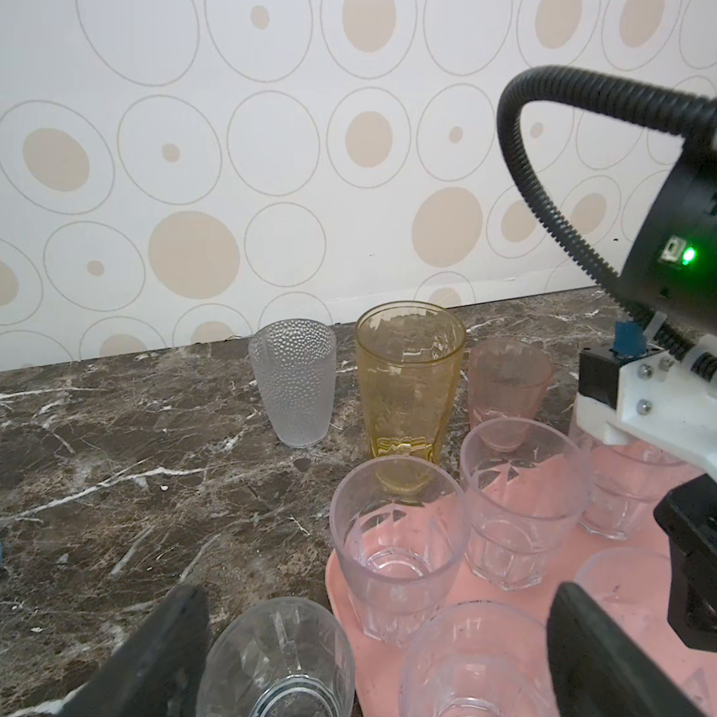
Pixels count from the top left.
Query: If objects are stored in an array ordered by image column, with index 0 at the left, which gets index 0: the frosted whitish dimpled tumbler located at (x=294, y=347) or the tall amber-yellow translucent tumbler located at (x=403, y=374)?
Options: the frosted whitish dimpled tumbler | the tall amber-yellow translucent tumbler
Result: the frosted whitish dimpled tumbler
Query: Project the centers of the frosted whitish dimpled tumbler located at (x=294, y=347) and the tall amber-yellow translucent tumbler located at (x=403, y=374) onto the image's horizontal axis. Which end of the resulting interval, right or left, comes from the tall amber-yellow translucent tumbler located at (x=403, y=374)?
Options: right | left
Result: right
